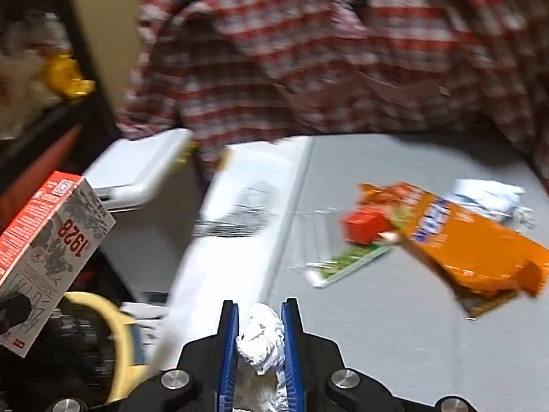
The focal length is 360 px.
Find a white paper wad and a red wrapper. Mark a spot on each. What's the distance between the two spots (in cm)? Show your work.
White paper wad: pixel (492, 196), depth ≈ 36.6 cm
Red wrapper: pixel (364, 223), depth ≈ 38.0 cm
Difference across the image ≈ 17.0 cm
Depth difference = 38.0 − 36.6 = 1.4 cm
Distance = √(difference across the image² + depth difference²) = √(17.0² + 1.4²) = 17.1 cm
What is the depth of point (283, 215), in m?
0.47
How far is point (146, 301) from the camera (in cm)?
77.5
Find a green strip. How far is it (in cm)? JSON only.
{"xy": [346, 260], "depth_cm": 38.5}
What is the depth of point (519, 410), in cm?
21.2
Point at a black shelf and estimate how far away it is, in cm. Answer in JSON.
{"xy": [13, 170], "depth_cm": 48.1}
